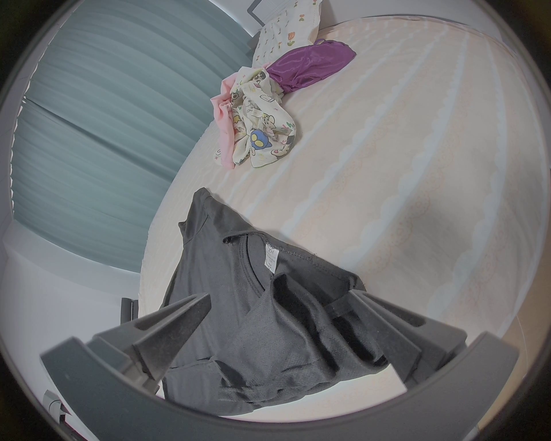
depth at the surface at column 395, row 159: 11.5 cm.
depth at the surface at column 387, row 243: 10.3 cm.
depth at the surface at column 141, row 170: 114.2 cm.
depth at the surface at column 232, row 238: 21.3 cm.
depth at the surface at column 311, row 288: 12.8 cm.
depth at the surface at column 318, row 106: 21.9 cm.
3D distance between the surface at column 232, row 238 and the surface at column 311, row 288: 13.4 cm.
